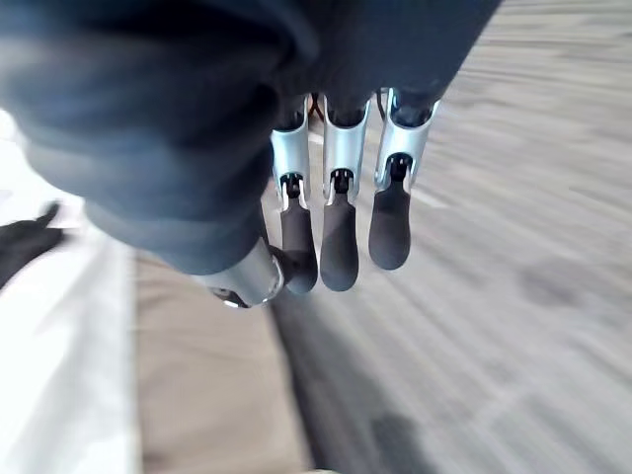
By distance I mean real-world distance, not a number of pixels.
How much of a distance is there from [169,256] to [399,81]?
0.228 ft

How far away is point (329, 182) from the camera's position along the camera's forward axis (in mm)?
146

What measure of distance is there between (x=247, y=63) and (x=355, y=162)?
3.49 inches

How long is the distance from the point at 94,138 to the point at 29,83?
1.0 centimetres

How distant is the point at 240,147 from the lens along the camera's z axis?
6.2cm

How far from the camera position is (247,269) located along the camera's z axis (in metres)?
0.092

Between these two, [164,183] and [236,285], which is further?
[236,285]

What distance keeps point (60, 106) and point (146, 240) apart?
3.2cm

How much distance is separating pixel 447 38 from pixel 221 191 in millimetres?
57

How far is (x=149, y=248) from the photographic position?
74 millimetres

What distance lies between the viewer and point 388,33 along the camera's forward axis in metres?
0.061

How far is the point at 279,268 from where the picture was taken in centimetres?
12.3

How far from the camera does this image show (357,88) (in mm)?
72

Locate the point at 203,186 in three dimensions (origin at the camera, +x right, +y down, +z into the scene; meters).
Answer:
(-0.019, -0.013, 0.062)

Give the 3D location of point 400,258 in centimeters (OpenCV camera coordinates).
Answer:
(4.2, 0.3, 13.0)

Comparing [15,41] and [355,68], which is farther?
[355,68]

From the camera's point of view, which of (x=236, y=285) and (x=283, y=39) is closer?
(x=283, y=39)

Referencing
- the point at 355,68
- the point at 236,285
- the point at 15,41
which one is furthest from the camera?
the point at 236,285

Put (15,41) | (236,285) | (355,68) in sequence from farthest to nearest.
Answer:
(236,285) > (355,68) > (15,41)

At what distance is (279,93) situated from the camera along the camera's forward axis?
6.7cm

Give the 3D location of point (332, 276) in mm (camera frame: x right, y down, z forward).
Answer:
(14, 11, 139)

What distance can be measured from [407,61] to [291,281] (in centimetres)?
9.8

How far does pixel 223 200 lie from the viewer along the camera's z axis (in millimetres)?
67
